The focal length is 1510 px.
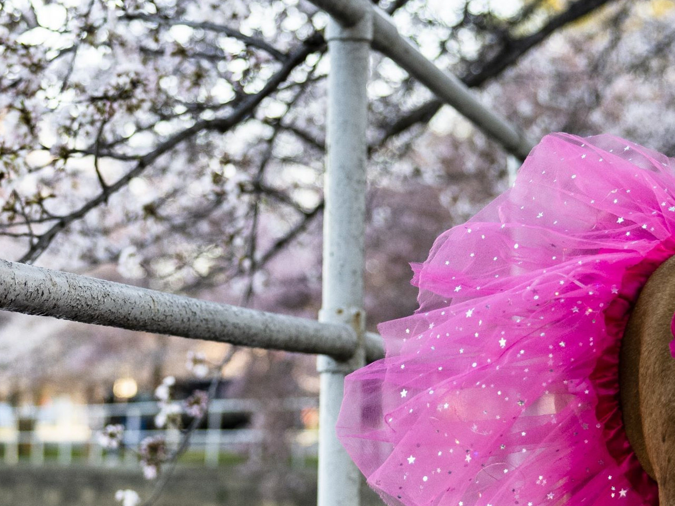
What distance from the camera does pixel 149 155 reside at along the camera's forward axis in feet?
13.3

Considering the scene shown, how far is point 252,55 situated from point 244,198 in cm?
103

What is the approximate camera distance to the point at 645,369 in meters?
1.93

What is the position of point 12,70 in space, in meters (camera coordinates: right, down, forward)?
(-0.79, -0.45, 3.89)

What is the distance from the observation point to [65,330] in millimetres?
23243

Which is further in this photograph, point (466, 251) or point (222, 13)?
point (222, 13)

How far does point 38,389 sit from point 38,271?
3558 centimetres

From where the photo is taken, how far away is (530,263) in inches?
88.0

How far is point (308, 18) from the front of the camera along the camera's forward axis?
19.7 feet

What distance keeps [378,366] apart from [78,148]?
1.87m

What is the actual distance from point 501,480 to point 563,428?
0.12 m

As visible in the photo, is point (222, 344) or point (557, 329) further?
point (222, 344)

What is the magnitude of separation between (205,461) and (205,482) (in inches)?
84.9

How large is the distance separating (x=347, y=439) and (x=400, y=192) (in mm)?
12778

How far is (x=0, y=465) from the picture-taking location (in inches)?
920

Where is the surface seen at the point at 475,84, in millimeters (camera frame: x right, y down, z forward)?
(554, -676, 6053)

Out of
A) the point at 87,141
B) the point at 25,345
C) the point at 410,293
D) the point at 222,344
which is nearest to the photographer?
the point at 222,344

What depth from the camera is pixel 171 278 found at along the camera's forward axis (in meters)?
5.14

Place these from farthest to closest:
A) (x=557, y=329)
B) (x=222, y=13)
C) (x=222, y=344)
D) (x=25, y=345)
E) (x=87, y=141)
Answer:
(x=25, y=345) → (x=222, y=13) → (x=87, y=141) → (x=222, y=344) → (x=557, y=329)

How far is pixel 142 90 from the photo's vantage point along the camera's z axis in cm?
432

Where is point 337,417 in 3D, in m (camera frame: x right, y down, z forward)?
(0.00, 0.30, 2.79)

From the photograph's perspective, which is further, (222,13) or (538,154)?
(222,13)

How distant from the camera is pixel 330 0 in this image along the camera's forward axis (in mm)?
2966
